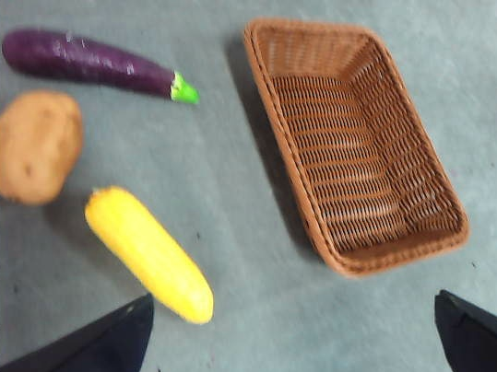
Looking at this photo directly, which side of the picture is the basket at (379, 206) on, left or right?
right

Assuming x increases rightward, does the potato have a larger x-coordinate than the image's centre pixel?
no

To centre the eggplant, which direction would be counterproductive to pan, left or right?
right

